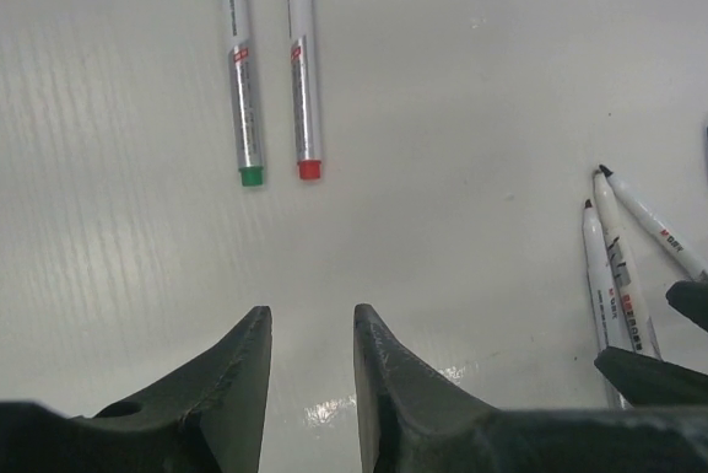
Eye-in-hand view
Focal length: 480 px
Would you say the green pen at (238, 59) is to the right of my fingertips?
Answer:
Nope.
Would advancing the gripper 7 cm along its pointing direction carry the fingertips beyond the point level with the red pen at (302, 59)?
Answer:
Nope.
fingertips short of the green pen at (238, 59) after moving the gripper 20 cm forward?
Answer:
Nope.
